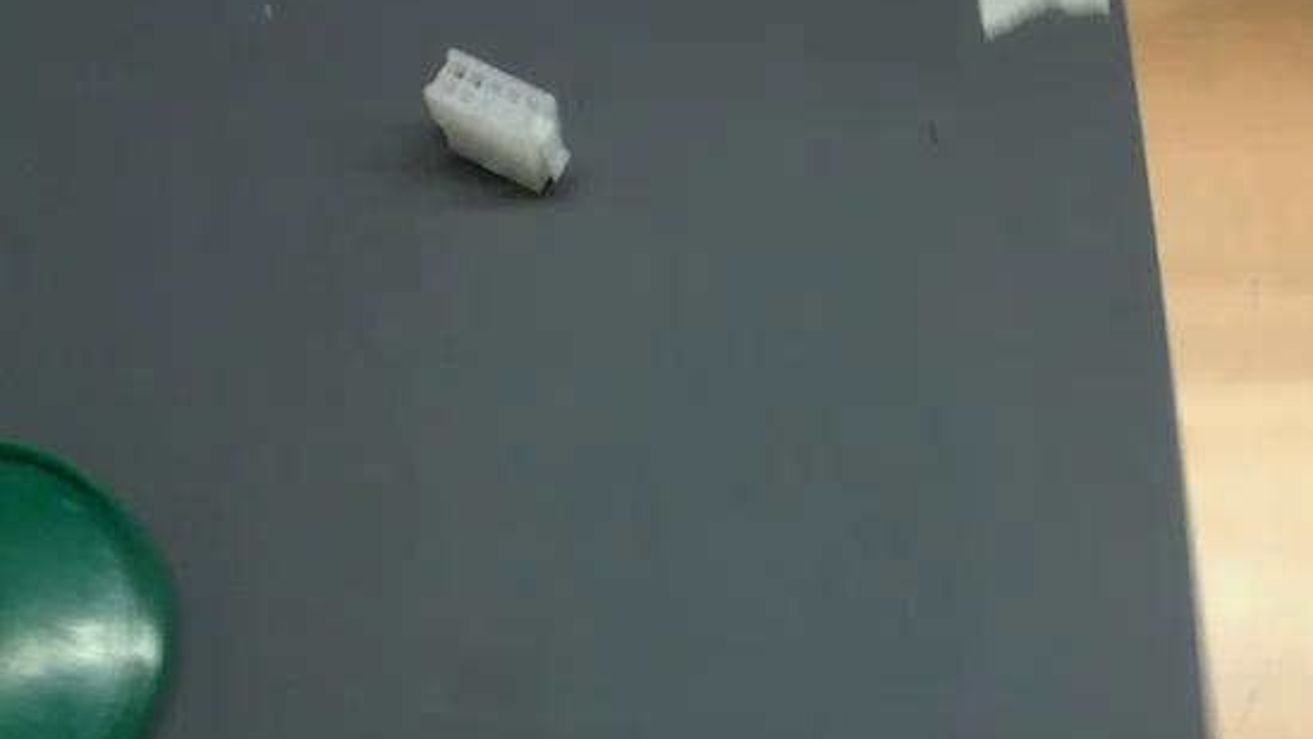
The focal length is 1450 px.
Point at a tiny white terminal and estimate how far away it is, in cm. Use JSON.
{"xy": [498, 125], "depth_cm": 30.5}
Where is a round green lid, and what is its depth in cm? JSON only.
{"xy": [63, 649], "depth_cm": 28.3}
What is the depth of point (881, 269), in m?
0.32
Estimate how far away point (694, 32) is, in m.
0.34
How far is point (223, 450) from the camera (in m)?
0.31
